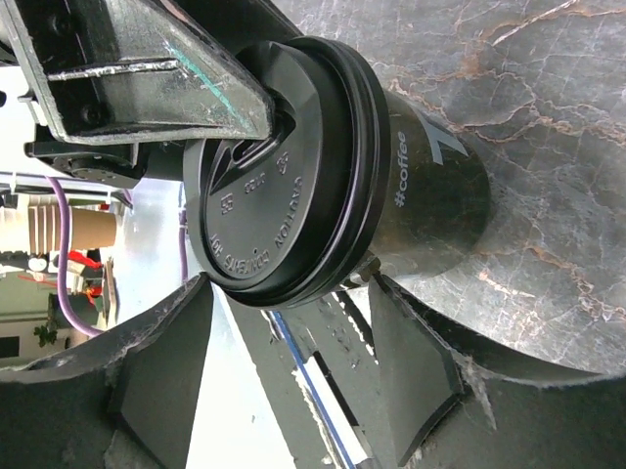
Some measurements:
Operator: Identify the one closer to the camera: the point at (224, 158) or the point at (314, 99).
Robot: The point at (314, 99).
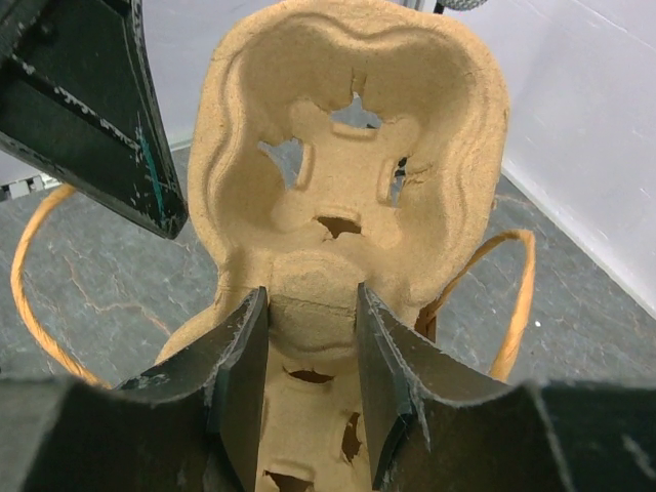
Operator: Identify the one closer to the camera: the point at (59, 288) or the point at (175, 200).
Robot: The point at (175, 200).
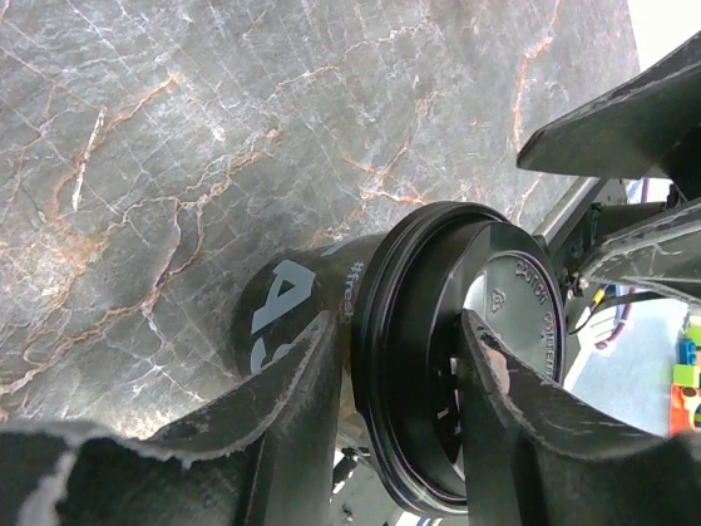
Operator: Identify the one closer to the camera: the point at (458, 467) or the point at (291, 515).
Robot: The point at (291, 515).
